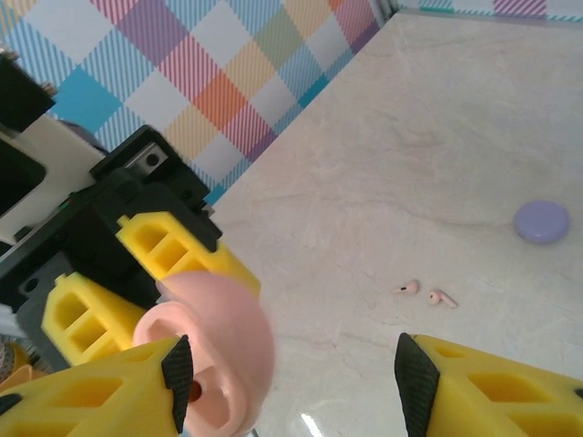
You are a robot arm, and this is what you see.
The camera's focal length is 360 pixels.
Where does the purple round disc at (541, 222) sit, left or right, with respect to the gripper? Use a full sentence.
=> Relative to the gripper, the purple round disc at (541, 222) is on the right.
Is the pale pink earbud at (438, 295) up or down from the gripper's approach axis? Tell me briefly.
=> Move down.
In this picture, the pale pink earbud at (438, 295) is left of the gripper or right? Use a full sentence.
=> Relative to my fingers, the pale pink earbud at (438, 295) is on my right.
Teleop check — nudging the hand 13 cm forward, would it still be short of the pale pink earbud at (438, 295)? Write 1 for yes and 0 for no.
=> 1
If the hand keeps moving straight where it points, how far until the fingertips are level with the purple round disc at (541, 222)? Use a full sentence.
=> The forward offset of the purple round disc at (541, 222) from the gripper's fingertips along the approach axis is 27.7 cm.
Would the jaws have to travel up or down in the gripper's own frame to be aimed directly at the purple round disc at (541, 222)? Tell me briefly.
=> You'd move down.
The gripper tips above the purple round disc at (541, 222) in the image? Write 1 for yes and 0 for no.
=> 0.
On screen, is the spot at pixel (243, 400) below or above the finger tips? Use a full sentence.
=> In the photo, the spot at pixel (243, 400) is below the finger tips.
